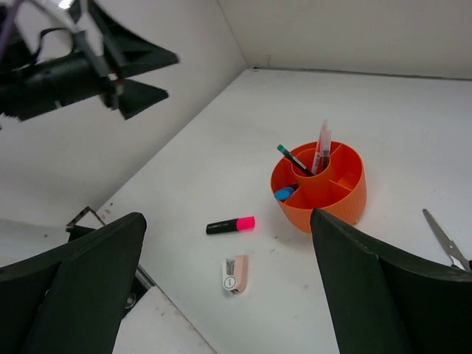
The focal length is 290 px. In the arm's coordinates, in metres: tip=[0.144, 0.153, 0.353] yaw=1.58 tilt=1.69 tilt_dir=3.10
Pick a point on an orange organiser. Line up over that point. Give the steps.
Orange organiser: at (336, 191)
Where the gripper would land: below the image
Error right in the image ≈ 0.063 m
Error up in the image ≈ 0.214 m
Image right, in the arm's axes = (cos(yaw), sin(yaw)) = (cos(1.58), sin(1.58)) = (-0.009, 1.000)
Image up, in the arm's axes = (-sin(yaw), cos(yaw)) = (-1.000, -0.009)
Move = error right · image right + error up · image up = 0.063 · (-0.009, 1.000) + 0.214 · (-1.000, -0.009) = (-0.215, 0.061) m
New position = tip + move = (0.144, 0.153) + (-0.215, 0.061) = (-0.071, 0.214) m
Length of the move = √((-0.215)² + 0.061²) = 0.223 m
Already lined up (within 0.02 m)? 0.223 ≥ 0.02, so no
